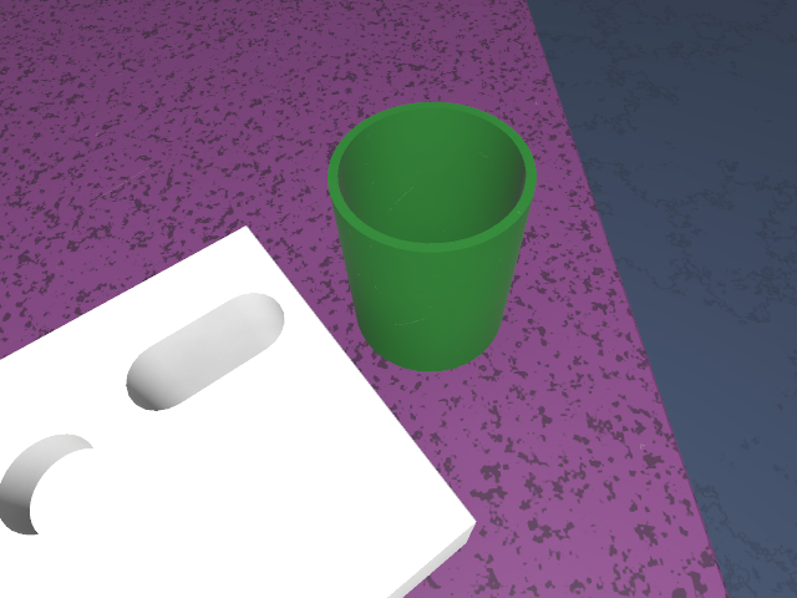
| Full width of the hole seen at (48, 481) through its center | 3.6cm |
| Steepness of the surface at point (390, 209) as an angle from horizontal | 90 degrees |
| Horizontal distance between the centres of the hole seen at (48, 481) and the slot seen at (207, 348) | 7.4cm |
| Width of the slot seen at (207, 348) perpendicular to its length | 3.2cm |
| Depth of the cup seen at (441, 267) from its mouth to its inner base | 9.9cm |
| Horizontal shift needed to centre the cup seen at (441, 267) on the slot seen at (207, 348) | 10.9cm |
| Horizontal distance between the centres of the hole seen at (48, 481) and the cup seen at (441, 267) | 18.0cm |
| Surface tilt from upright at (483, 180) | 0 degrees |
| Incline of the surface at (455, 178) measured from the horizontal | 90 degrees |
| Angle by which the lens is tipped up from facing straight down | 32 degrees |
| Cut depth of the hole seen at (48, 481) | 1.9cm |
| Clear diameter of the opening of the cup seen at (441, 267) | 7.4cm |
